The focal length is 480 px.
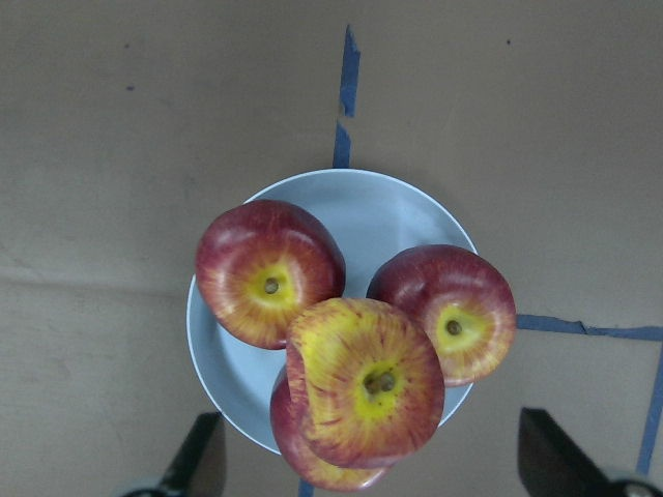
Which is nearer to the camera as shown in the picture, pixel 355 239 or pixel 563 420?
pixel 355 239

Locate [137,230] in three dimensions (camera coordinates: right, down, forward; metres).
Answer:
(-0.120, -0.009, 0.287)

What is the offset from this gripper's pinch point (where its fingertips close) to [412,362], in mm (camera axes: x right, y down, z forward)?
(18, -15, 24)

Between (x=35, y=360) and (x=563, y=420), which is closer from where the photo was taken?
(x=35, y=360)

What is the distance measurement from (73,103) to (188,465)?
240 mm

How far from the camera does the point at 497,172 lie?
29.8cm

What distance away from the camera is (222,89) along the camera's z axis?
27.9 centimetres

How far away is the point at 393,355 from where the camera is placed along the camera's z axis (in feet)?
0.60

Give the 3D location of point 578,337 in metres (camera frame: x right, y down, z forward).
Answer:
(0.159, 0.061, 0.317)

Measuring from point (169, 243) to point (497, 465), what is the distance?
0.26 m

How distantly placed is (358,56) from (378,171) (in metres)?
0.07

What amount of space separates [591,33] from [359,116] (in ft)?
0.49

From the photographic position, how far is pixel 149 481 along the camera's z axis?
12.20 inches

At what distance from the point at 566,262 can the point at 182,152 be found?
24.9cm

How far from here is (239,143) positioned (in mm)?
284

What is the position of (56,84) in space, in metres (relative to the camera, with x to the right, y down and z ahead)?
(-0.161, -0.092, 0.273)

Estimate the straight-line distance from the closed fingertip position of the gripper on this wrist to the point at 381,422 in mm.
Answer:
22

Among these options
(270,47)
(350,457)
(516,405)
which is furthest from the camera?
(516,405)

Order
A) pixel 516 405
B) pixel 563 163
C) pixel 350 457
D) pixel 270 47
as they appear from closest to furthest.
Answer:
1. pixel 350 457
2. pixel 270 47
3. pixel 563 163
4. pixel 516 405

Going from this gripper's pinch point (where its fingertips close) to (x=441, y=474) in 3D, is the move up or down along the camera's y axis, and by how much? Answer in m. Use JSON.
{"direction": "down", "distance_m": 0.095}

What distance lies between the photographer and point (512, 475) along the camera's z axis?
32.8 centimetres

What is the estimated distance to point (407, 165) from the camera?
11.53 inches

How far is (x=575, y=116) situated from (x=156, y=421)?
1.069ft

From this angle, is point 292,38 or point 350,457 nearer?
point 350,457

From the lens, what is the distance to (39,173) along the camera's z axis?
27.9 cm

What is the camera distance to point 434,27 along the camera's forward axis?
28.3 cm

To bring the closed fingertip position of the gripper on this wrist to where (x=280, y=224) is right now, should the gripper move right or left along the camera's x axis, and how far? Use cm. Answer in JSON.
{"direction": "left", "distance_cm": 3.8}
